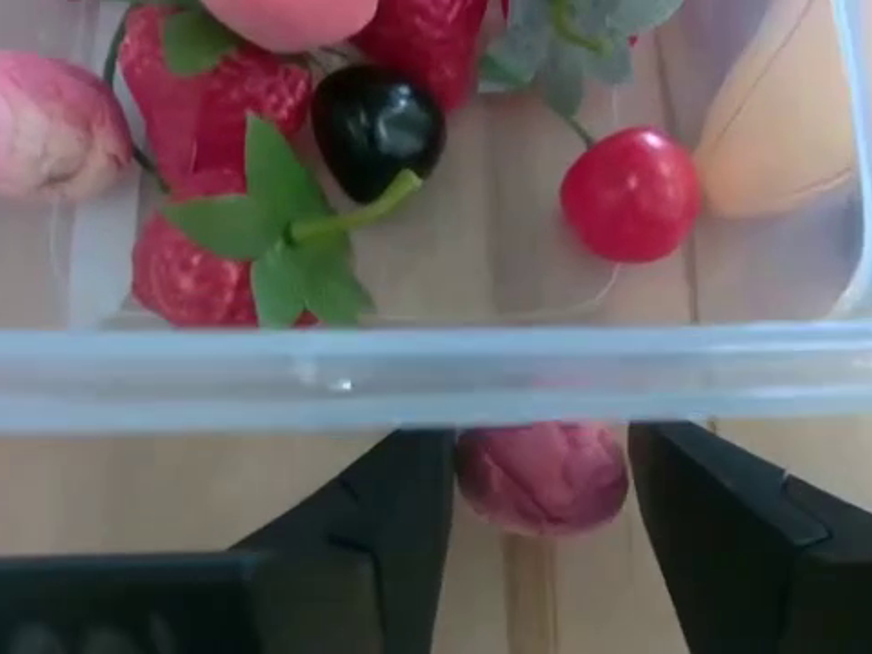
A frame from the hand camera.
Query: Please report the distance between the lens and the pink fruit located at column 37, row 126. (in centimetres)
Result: 9.6 centimetres
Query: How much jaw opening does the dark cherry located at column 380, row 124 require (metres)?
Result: 0.022 metres
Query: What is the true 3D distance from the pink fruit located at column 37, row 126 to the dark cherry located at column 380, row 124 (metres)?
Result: 0.056 metres
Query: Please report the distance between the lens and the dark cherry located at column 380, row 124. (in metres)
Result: 0.104 metres
